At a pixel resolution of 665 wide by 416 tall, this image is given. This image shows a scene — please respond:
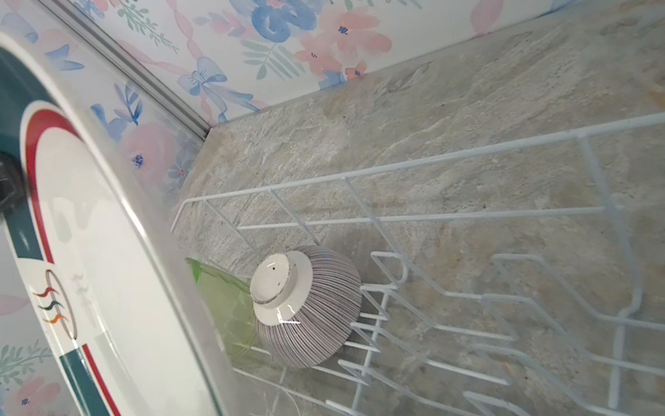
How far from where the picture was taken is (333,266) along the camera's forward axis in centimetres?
37.6

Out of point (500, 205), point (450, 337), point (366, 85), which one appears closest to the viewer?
point (450, 337)

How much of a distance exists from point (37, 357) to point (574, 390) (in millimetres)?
785

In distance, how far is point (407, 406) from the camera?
33.8 centimetres

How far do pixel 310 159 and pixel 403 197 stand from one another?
6.79 inches

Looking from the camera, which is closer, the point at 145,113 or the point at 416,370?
the point at 416,370

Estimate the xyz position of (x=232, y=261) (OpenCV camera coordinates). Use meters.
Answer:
(-0.143, 0.070, 0.572)

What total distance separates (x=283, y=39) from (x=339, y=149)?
0.643 ft

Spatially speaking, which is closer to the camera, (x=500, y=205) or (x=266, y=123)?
(x=500, y=205)

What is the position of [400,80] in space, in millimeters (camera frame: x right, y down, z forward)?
(73, -143, 548)

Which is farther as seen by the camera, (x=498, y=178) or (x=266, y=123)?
(x=266, y=123)

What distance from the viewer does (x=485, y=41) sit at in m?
0.50

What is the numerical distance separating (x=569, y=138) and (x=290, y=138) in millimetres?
362

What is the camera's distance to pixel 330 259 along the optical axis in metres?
0.38

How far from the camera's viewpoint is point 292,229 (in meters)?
0.53

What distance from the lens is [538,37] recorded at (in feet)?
1.50

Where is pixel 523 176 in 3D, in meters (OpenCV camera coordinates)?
(0.144, -0.022, 0.388)

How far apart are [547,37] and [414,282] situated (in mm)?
243

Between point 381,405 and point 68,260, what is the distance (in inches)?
10.75

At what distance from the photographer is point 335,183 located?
524mm

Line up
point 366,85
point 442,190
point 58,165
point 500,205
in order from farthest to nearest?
point 366,85, point 442,190, point 500,205, point 58,165

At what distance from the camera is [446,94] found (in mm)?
489

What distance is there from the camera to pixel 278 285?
1.186 feet
